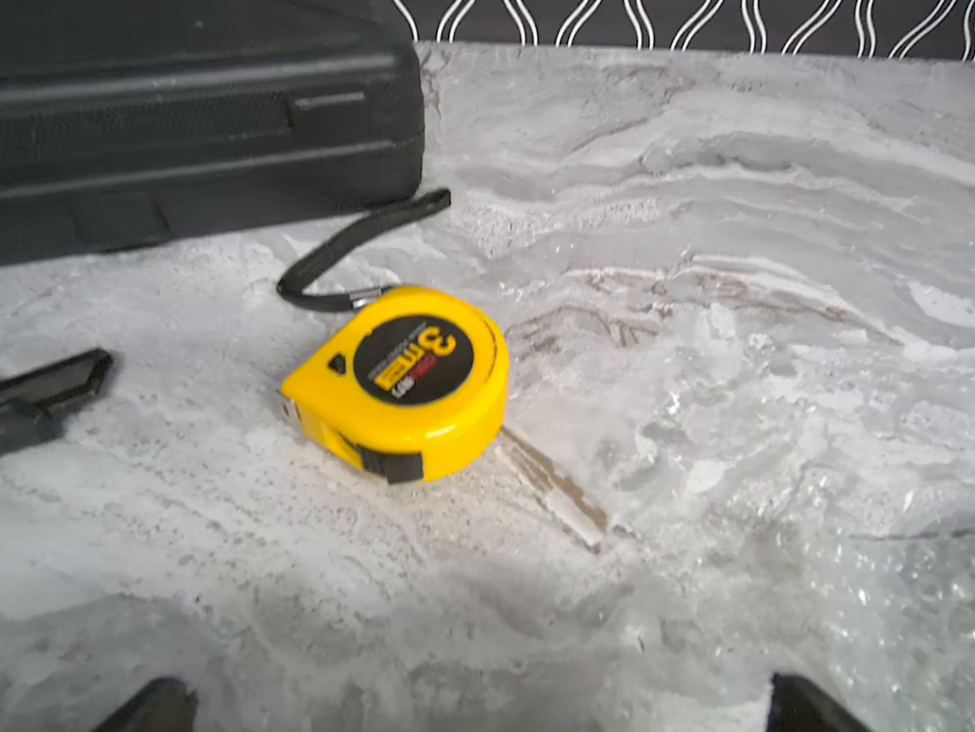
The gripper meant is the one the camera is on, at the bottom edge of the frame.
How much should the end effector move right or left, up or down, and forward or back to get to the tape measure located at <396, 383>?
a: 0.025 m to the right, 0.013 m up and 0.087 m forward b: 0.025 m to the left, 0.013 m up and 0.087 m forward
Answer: b
